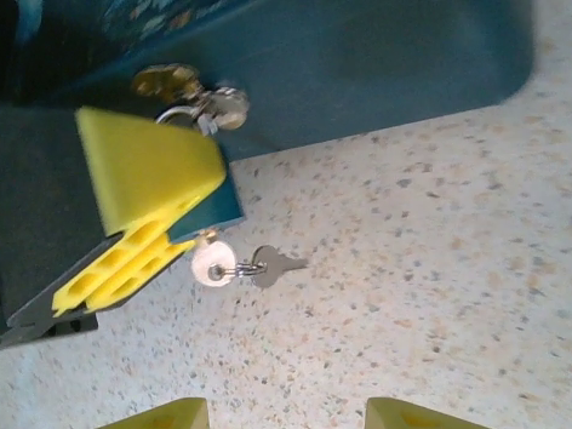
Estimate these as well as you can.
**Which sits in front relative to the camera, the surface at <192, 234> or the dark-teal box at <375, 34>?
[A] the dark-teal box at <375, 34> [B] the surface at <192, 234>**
[A] the dark-teal box at <375, 34>

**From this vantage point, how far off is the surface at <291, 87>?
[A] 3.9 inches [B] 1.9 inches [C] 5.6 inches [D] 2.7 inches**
[C] 5.6 inches

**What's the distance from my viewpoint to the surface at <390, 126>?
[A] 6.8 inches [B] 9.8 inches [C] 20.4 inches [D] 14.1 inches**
[A] 6.8 inches

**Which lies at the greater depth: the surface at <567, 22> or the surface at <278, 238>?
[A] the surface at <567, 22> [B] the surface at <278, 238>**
[B] the surface at <278, 238>

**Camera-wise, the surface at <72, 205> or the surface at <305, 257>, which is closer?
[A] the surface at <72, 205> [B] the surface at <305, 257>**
[A] the surface at <72, 205>

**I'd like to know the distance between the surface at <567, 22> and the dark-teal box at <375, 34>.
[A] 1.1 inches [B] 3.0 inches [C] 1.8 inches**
[B] 3.0 inches

